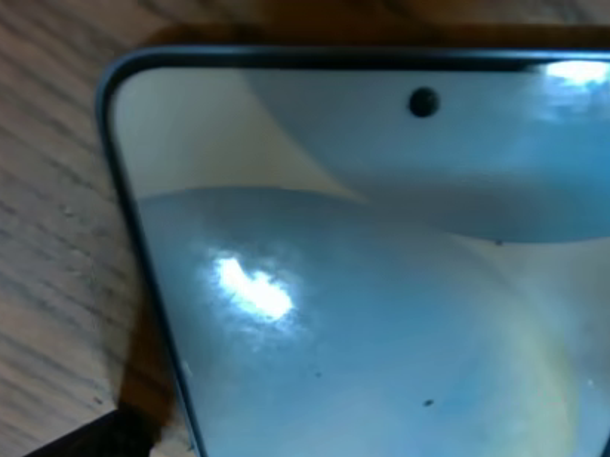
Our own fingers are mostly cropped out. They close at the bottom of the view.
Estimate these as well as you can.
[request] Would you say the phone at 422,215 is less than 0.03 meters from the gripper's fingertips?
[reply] Nope
